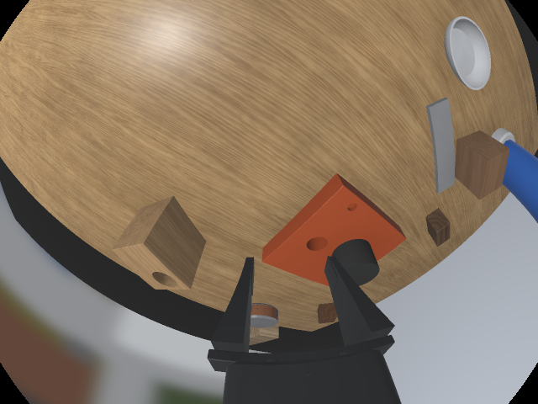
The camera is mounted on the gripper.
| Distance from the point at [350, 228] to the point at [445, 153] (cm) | 15.3 |
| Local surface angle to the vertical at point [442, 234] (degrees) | 89 |
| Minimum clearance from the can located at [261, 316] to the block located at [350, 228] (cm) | 15.5 |
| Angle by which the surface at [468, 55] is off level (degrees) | 0 |
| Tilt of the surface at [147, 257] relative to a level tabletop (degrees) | 0 |
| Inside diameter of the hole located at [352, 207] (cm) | 1.0 |
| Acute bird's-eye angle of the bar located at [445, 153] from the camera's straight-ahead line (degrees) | 35 |
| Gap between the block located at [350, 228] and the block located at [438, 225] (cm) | 4.7 |
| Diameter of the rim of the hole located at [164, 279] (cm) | 3.3 |
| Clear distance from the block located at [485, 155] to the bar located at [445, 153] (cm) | 0.4 |
